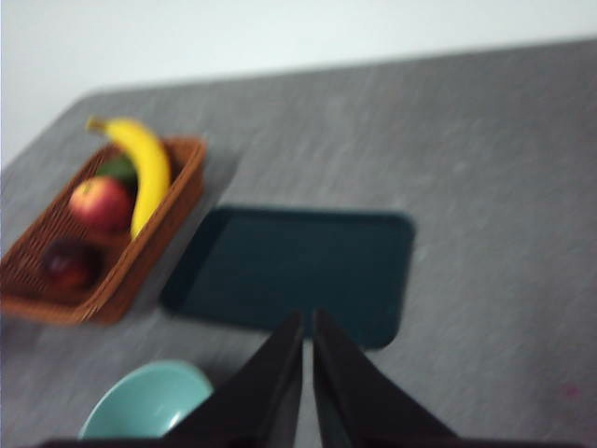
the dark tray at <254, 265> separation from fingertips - 35.7 centimetres
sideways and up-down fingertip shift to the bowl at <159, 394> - 13.0 centimetres to the left; 20.4 centimetres down
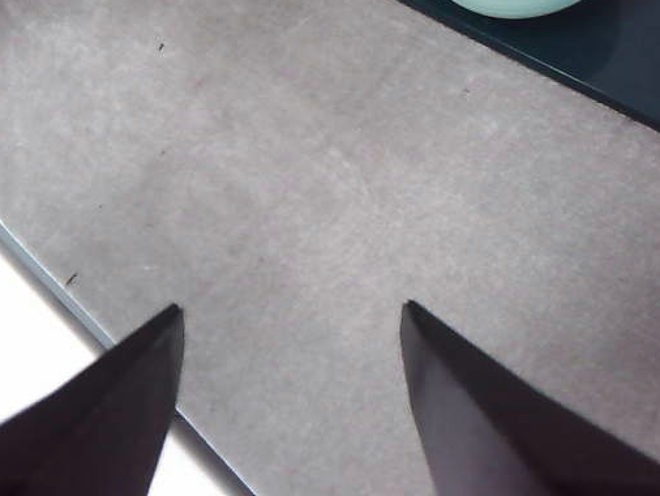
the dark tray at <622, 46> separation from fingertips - 26.3 centimetres
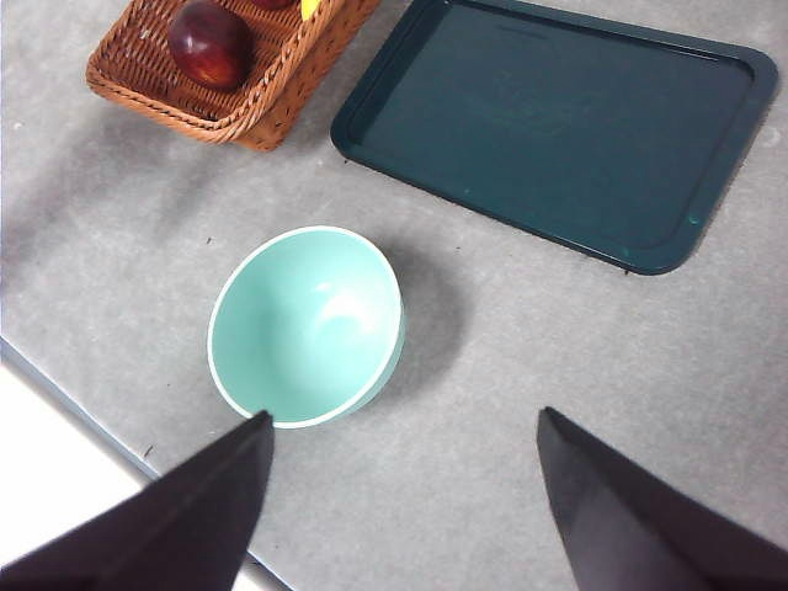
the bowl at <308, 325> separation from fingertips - 25.9 centimetres
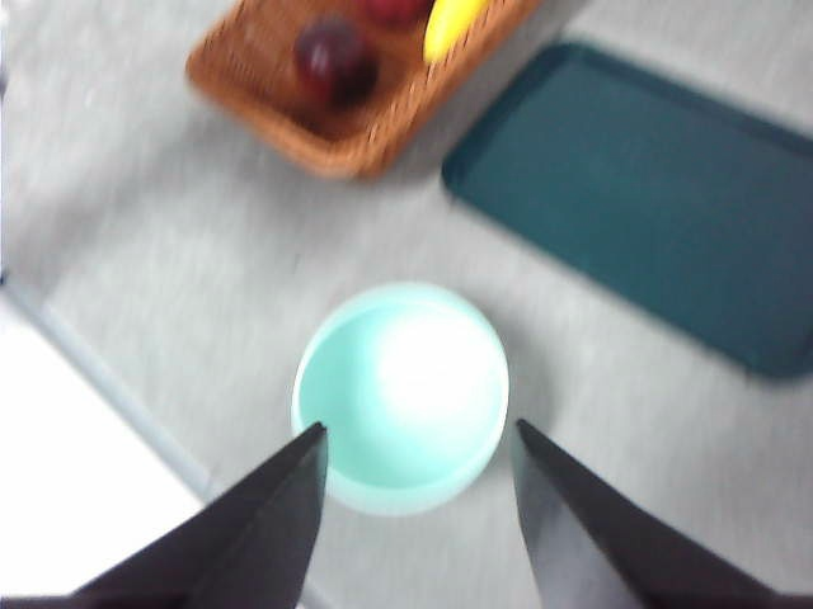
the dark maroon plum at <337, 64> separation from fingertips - 35.8 centimetres
